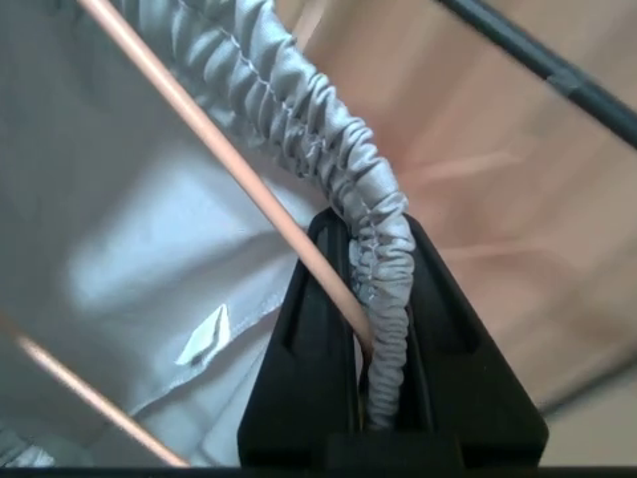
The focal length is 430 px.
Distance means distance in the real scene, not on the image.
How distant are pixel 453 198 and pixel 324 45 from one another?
347 mm

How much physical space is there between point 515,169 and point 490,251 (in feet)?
0.534

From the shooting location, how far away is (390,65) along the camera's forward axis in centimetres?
69.3

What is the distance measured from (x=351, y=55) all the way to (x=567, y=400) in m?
0.792

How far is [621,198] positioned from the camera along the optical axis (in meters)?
0.644

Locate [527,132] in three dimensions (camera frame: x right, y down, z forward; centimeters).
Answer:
(33.1, -16.9, 66.2)

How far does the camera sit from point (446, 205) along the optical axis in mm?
780

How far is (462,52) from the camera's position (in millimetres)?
637

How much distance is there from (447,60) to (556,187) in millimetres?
270

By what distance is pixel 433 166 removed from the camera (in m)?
0.755

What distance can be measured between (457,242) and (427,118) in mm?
241

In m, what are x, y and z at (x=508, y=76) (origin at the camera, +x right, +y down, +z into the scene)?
(0.288, -0.245, 0.633)

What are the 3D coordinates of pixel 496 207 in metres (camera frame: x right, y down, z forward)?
(0.314, -0.055, 0.740)

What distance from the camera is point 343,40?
70.4 centimetres

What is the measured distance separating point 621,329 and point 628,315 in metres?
0.032

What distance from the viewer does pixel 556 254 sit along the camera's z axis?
2.387ft

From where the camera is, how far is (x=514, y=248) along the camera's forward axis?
758mm

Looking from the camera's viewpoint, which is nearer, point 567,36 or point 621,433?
point 567,36

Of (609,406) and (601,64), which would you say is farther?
(609,406)

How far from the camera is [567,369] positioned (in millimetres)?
818
